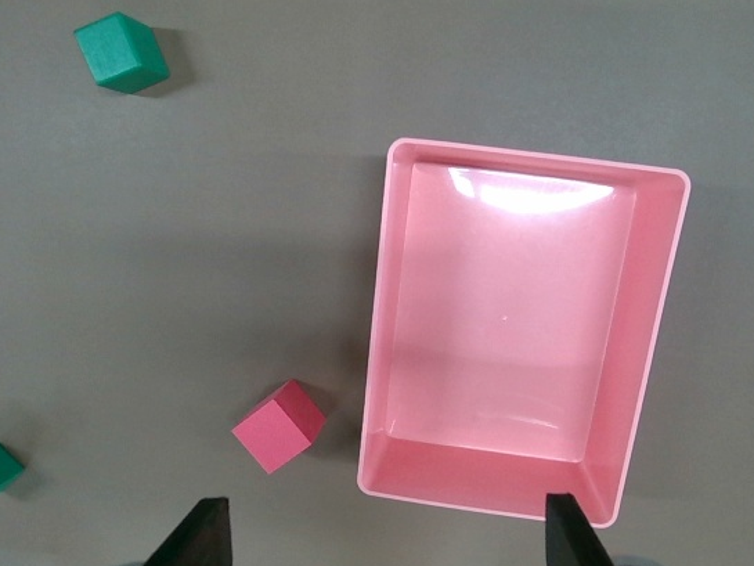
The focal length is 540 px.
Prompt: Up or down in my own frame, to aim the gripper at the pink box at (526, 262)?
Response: up

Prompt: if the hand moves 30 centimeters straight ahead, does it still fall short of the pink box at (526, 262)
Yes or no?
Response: yes

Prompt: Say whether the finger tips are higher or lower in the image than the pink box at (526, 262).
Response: lower

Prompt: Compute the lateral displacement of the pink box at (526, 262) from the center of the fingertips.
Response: right: 4.6 inches

